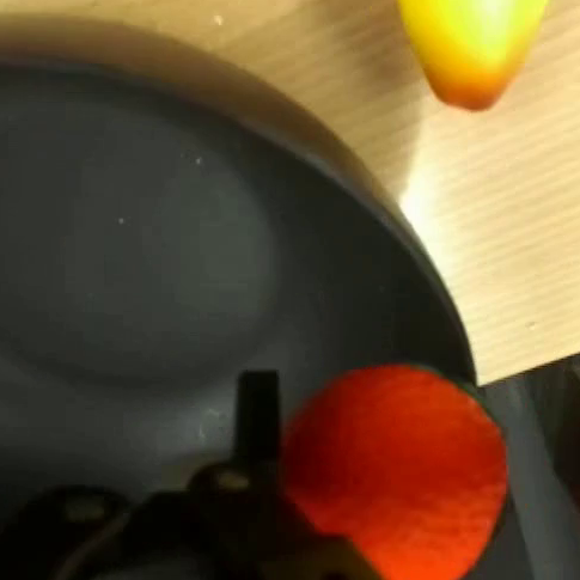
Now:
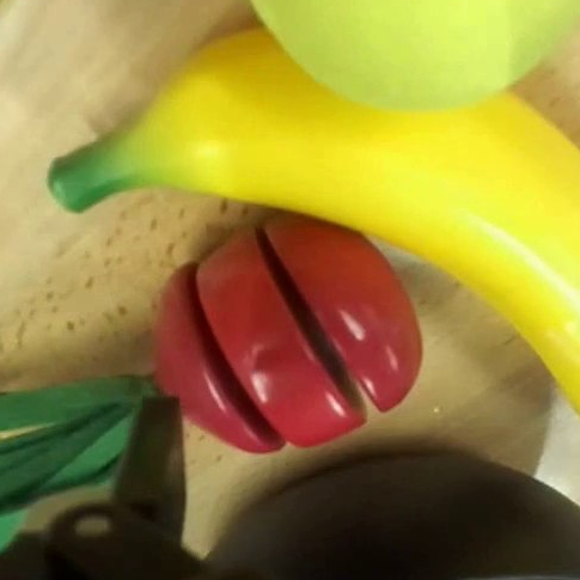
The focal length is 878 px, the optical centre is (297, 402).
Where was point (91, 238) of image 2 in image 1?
out of view
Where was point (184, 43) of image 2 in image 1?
out of view
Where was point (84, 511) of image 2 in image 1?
on the gripper
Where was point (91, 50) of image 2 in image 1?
out of view
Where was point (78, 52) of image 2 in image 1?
out of view
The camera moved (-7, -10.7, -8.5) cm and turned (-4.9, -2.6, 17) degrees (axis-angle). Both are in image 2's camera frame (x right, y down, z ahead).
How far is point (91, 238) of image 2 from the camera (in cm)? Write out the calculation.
In image 1: out of view, so can't triangulate
Depth by eye ~ 19.9 cm
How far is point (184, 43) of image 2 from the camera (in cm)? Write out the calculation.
In image 1: out of view, so can't triangulate
Depth by eye ~ 17.2 cm
